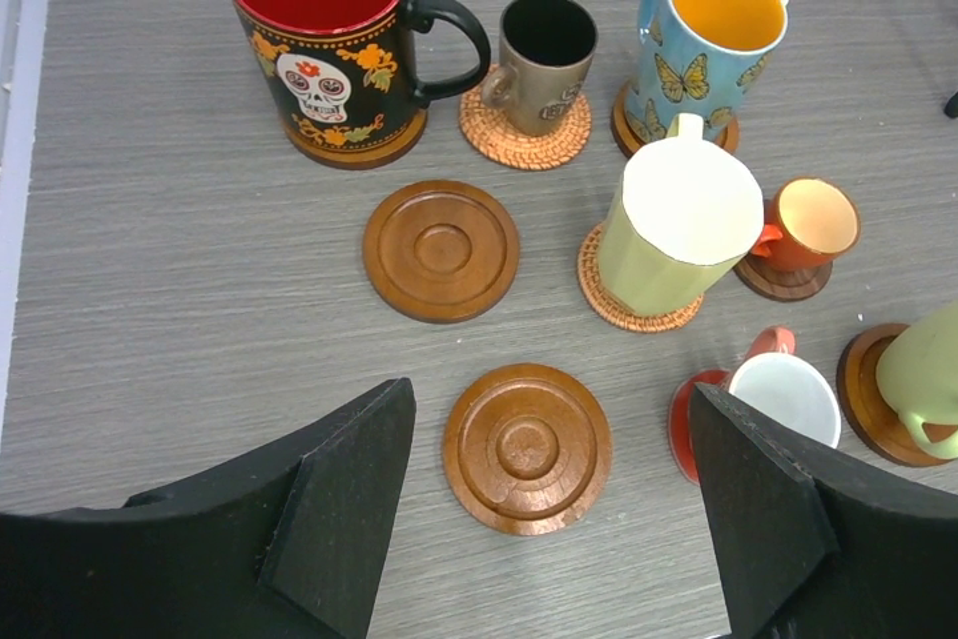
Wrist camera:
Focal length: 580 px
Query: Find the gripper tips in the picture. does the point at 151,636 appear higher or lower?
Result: Lower.
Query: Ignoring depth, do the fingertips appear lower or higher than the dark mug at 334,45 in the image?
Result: Lower.
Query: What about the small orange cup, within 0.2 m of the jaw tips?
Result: No.
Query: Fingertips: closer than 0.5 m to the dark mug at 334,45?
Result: Yes.
